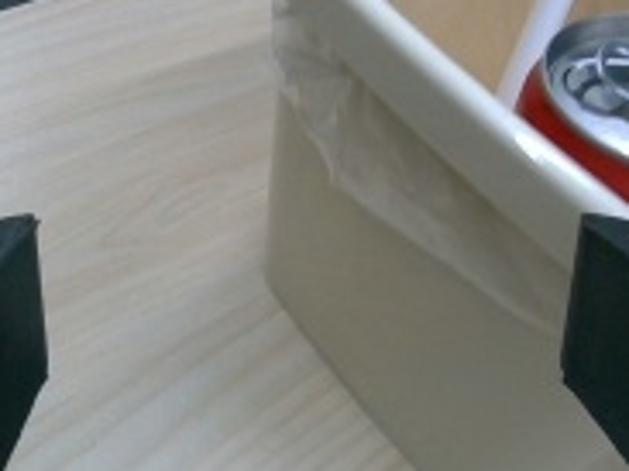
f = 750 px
- Where along the depth axis is the spot at pixel (125,173), counting from the camera in inches? Return JSON.
- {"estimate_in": 13.0}
- Which object lies further away from the lens, the spot at pixel (108,335) or the bin at (417,314)? Return JSON.
- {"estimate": "spot at pixel (108,335)"}
- Could you estimate how far the spot at pixel (252,283) is from the camera in inches? Return JSON.
- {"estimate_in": 12.0}
- What's the depth to the spot at pixel (424,348) in inches? Return JSON.
- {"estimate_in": 8.9}
